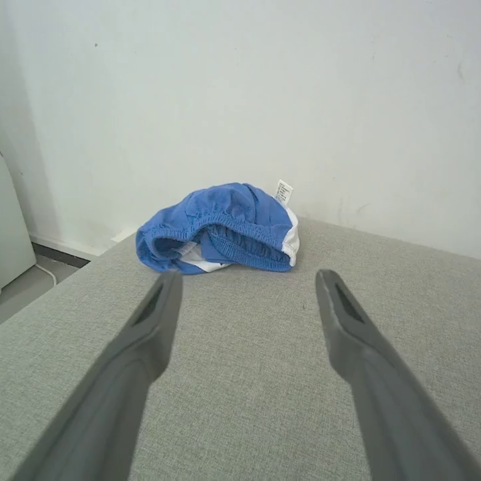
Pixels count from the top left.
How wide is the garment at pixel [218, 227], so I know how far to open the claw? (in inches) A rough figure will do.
4 in

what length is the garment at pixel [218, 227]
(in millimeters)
178 mm

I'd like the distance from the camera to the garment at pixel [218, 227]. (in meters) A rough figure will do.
0.35 m

